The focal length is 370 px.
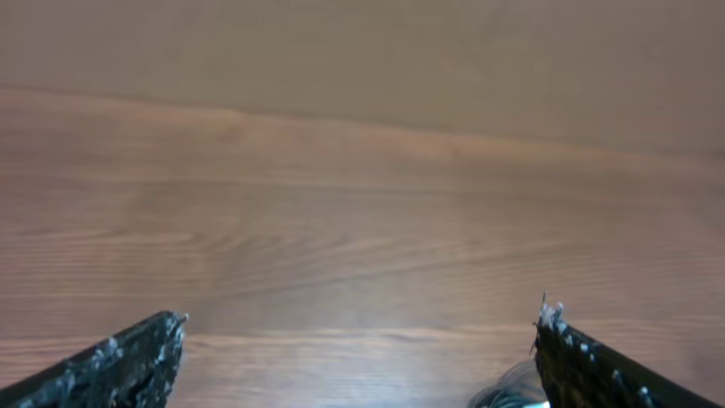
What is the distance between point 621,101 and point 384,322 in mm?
623

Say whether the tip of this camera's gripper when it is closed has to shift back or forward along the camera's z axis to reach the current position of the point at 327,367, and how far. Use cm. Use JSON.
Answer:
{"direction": "forward", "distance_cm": 26.7}

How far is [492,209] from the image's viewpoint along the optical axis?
1.809 feet

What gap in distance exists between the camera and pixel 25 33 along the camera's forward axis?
488mm

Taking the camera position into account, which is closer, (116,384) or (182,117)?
(116,384)

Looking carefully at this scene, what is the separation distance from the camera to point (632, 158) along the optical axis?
2.362 feet

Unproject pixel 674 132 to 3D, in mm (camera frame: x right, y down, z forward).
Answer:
(644, -149, 754)

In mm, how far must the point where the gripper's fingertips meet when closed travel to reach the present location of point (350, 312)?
320

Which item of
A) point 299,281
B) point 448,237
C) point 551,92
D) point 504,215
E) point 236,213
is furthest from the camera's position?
point 551,92

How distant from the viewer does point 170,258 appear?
406mm

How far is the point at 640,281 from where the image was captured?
20.07 inches

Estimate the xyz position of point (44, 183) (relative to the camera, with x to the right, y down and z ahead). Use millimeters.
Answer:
(-386, -26, 440)

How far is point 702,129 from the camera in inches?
29.79

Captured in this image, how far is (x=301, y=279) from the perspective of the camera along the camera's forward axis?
418mm

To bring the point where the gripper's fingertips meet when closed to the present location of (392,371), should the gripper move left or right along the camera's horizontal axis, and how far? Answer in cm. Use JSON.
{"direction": "right", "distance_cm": 3.0}

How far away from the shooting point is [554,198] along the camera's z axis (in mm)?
594

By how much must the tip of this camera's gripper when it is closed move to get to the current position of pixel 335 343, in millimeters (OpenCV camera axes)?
(-28, 110, 283)

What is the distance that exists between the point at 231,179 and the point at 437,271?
29.7cm

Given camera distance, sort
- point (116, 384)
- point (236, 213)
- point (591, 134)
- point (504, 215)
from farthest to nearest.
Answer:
point (591, 134) > point (504, 215) > point (236, 213) > point (116, 384)

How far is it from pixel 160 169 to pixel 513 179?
531mm

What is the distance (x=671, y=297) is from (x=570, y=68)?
38.3 centimetres

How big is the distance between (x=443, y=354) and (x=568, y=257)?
0.822ft

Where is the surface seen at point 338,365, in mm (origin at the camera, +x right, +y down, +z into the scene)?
(-26, 160, 364)

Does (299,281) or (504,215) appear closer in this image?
(299,281)

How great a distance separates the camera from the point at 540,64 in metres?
0.604

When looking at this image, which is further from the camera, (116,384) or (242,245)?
(242,245)

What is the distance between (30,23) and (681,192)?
1.065 metres
